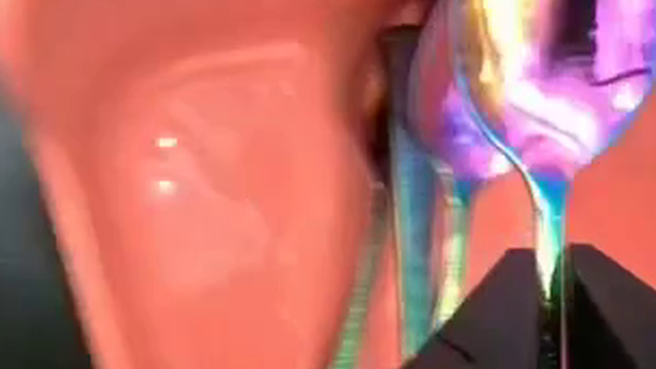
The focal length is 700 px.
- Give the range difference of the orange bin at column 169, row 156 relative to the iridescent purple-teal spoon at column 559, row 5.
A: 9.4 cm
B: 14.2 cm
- A
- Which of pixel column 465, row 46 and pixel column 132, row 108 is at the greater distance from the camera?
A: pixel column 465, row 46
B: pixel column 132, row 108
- B
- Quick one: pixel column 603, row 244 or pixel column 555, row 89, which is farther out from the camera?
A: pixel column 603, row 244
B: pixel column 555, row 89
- A
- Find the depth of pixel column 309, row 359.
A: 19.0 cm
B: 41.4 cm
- A
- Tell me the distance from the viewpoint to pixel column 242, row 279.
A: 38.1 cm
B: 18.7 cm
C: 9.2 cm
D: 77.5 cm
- B
